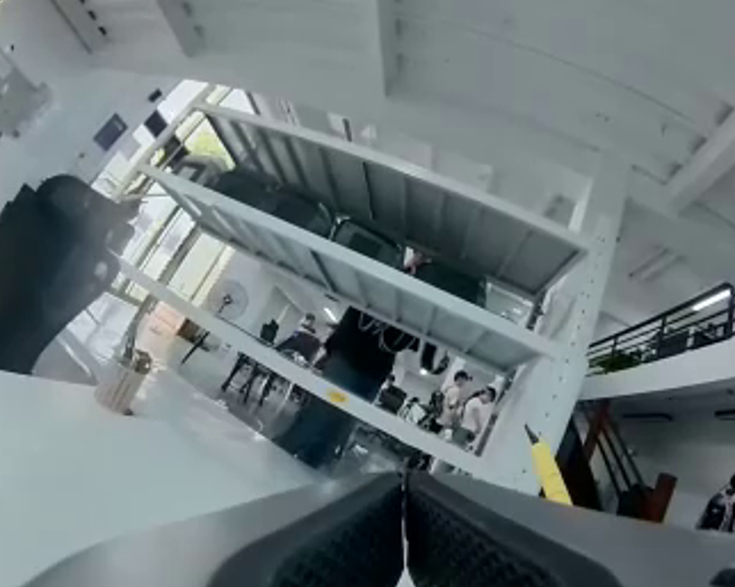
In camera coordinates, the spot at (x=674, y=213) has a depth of 1.69 metres.
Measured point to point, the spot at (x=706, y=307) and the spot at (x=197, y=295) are 10.15 metres apart.
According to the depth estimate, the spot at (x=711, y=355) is 3.03 metres from the camera.
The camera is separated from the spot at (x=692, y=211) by 1.68 metres.
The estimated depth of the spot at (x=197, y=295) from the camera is 7.93 metres.
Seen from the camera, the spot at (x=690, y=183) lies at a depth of 1.48 metres.
